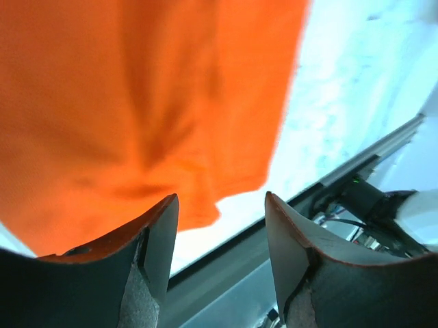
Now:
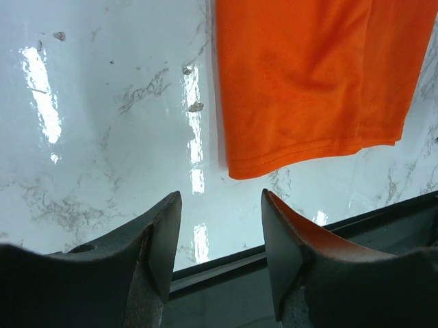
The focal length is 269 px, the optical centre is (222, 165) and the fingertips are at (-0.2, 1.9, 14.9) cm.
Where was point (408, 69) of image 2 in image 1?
[268, 125]
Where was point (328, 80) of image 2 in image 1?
[168, 180]
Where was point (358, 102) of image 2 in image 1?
[208, 188]
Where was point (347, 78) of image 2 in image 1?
[191, 173]
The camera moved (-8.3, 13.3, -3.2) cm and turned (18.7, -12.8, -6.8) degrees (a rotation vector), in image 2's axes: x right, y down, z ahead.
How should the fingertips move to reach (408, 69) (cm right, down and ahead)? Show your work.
Match in image 1: (268, 125)
Lens distortion: small
Without the rotation = (268, 125) rotated by (-18.7, 12.8, 6.8) degrees = (334, 224)
Shift in y = 224 - 69 = 155 px
Pixels from centre = 224 - 165 = 59 px
Depth = (focal length * move down - pixels from centre * move ahead) / shift = (269 * 13.3 - 59 * (-3.2)) / 155 = (3577.7 - (-188.8)) / 155 = 3766.5 / 155 = 24.3 cm
Right of the camera ~ 17.1 cm
Down from the camera ~ -8.8 cm
From the fingertips = (right, down, depth) - fingertips = (17.1, -8.8, 24.3) - (-0.2, 1.9, 14.9) = (17.3, -10.7, 9.4) cm
Between the fingers? no
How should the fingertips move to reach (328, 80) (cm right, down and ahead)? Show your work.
Match in image 1: (168, 180)
Lens distortion: small
Without the rotation = (168, 180) rotated by (-18.7, 12.8, 6.8) degrees = (221, 268)
Shift in y = 268 - 80 = 188 px
Pixels from centre = 268 - 165 = 103 px
Depth = (focal length * move down - pixels from centre * move ahead) / shift = (269 * 13.3 - 103 * (-3.2)) / 188 = (3577.7 - (-329.6)) / 188 = 3907.3 / 188 = 20.8 cm
Right of the camera = (x - centre x) * depth / focal length = (328 - 222) * 20.8 / 269 = 8.2 cm
Down from the camera = (y - centre y) * depth / focal length = (80 - 165) * 20.8 / 269 = -6.6 cm
From the fingertips = (right, down, depth) - fingertips = (8.2, -6.6, 20.8) - (-0.2, 1.9, 14.9) = (8.4, -8.5, 5.9) cm
Between the fingers? no
